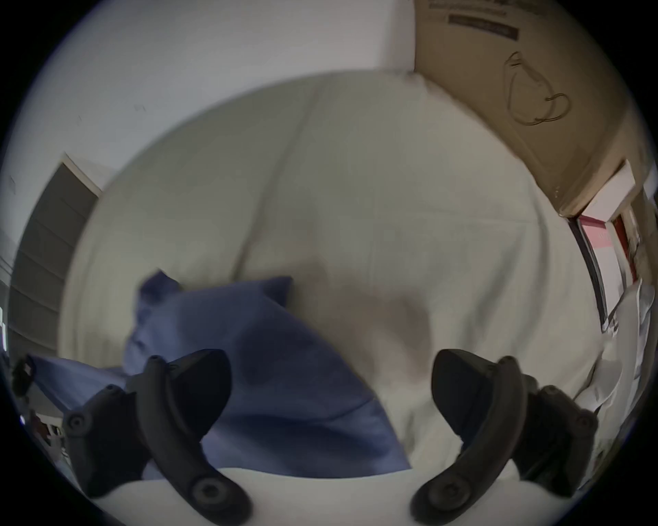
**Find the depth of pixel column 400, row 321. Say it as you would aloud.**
Four inches

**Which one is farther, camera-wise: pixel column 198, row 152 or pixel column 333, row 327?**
Pixel column 198, row 152

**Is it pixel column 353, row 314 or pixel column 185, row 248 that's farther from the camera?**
Pixel column 185, row 248

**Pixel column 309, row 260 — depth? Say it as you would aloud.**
Five inches

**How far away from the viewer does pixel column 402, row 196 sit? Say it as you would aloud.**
Six inches

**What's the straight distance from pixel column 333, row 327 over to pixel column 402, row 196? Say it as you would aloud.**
Four inches

